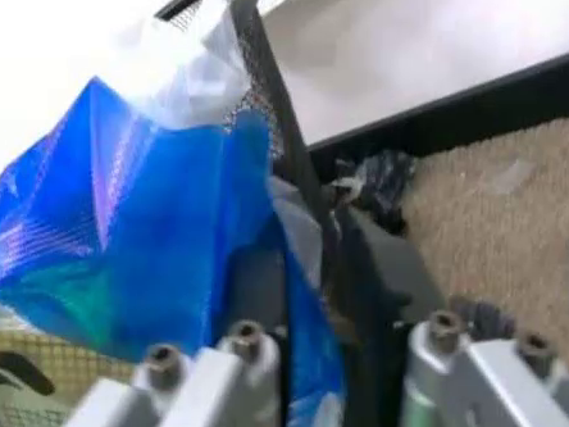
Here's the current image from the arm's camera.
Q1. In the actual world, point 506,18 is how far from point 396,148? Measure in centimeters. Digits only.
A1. 15.0

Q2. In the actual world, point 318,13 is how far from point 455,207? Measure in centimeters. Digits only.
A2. 21.4

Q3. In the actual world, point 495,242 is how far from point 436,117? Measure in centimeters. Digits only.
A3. 13.7

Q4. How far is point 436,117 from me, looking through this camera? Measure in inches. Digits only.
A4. 18.6

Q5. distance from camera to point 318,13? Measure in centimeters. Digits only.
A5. 46.4

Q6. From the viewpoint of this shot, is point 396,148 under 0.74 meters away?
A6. Yes.

